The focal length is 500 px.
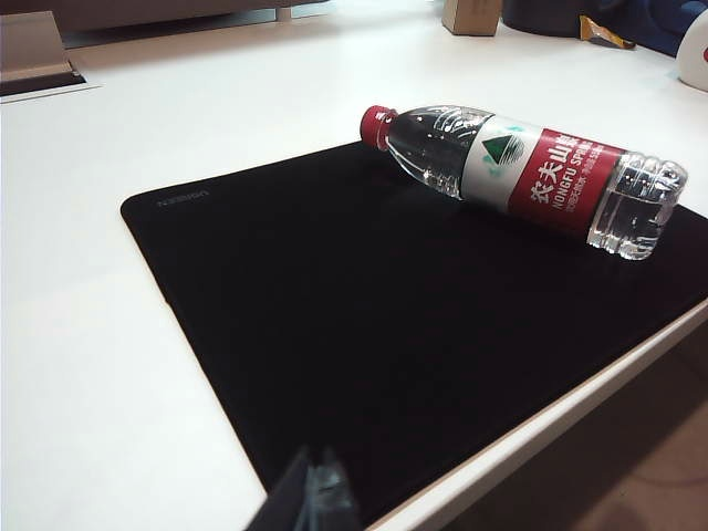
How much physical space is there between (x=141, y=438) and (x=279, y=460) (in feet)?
0.207

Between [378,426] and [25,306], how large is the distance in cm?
20.8

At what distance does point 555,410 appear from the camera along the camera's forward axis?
23.9 cm

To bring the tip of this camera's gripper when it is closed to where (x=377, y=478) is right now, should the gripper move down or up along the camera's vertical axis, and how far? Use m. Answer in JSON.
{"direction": "down", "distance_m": 0.049}

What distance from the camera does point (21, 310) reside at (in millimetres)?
278

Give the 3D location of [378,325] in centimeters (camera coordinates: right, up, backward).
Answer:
(0.8, -3.2, -27.3)

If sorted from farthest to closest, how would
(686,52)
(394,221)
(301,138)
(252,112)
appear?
(686,52)
(252,112)
(301,138)
(394,221)

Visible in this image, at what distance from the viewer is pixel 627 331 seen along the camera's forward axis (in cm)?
27.8

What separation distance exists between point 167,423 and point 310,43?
59.4 centimetres

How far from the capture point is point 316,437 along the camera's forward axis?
22.1cm

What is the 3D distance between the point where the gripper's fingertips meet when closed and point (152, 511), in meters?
0.139

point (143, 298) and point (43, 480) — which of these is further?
point (143, 298)

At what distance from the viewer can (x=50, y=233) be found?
333mm

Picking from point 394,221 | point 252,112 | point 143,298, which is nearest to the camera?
point 143,298

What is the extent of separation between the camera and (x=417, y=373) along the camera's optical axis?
9.81 inches

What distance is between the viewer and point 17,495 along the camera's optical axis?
199 mm

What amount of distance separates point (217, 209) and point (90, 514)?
0.211m

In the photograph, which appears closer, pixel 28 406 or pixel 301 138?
pixel 28 406

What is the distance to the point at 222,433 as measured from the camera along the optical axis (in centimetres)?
22.5

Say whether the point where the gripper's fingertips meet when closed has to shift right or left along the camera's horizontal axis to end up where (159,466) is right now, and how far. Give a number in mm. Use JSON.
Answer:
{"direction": "left", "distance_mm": 76}

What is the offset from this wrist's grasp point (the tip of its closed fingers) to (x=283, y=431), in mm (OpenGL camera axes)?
(-26, -35, -127)

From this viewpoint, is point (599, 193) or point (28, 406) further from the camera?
point (599, 193)

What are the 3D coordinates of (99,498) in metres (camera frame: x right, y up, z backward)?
(-0.105, -0.092, -0.201)

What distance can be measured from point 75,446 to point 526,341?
0.220m

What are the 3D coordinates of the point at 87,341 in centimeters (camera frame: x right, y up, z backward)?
(-14.3, -3.9, -26.3)

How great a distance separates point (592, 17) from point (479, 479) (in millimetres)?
755

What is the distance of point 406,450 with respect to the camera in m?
0.217
